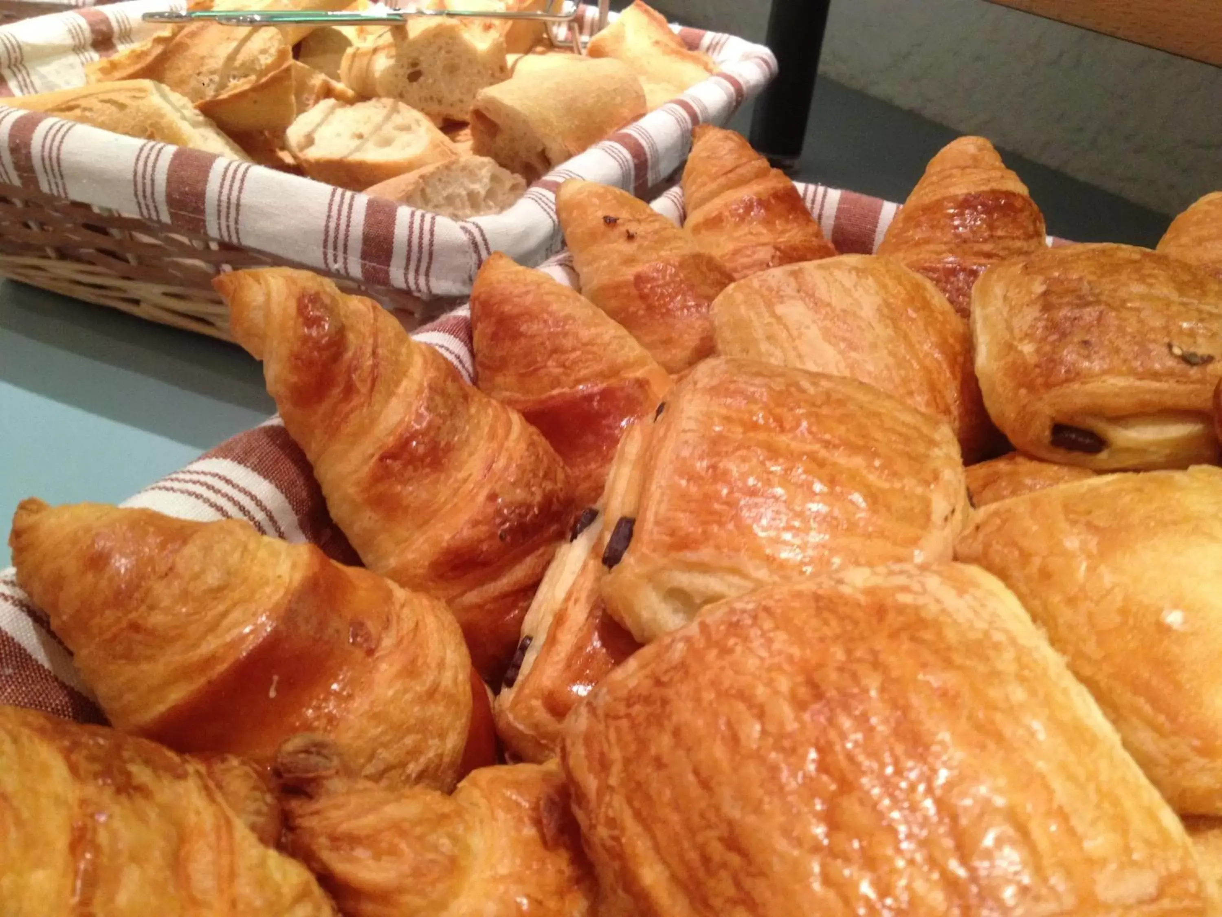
The scene depth at the golden brown croissant at x=252, y=643 is 25 cm.
The baked pastry crust at x=771, y=489 appears at a camera distance of 26 cm.
The estimated distance from the crusty bread piece at x=554, y=114 to the baked pastry crust at x=771, y=489 is 32 cm.
